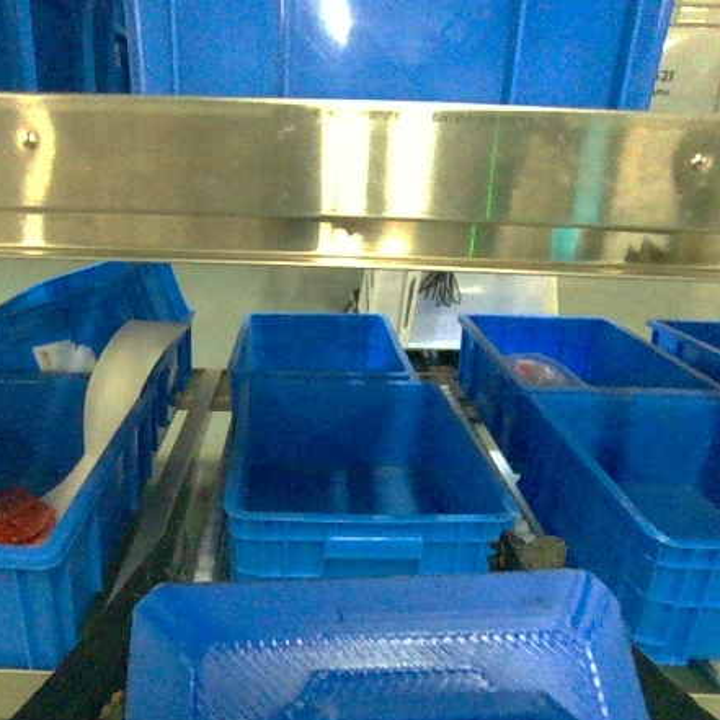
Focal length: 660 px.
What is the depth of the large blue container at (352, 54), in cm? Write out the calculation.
Real size ≈ 31.6 cm
Edges: (129, 54), (660, 54)
Apparent size = 660 − 129 = 531 px
Depth = focal length × real size ÷ apparent size = 660 × 31.6 ÷ 531 = 39.3 cm
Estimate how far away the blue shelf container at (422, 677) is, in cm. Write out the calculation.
Real size ≈ 4.8 cm
Edges: (129, 677), (635, 677)
Apparent size = 635 − 129 = 506 px
Depth = focal length × real size ÷ apparent size = 660 × 4.8 ÷ 506 = 6.3 cm
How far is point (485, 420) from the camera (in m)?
1.320
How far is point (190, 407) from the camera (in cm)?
135.3
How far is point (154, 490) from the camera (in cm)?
105.9
